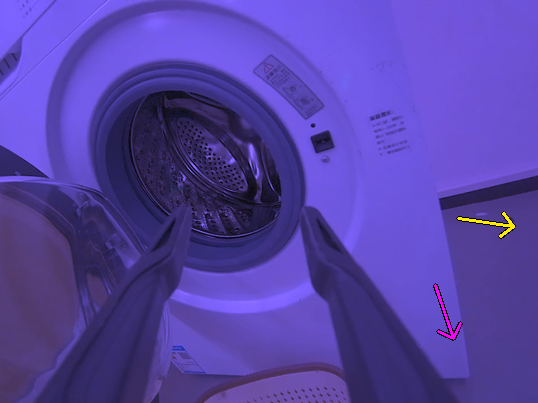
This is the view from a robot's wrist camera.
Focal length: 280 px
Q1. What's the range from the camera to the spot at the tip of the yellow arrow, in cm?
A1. Somewhere near 71 centimetres.

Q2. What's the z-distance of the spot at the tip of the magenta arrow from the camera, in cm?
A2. It's about 42 centimetres away.

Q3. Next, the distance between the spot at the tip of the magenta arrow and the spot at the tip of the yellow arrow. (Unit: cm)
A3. About 47 centimetres.

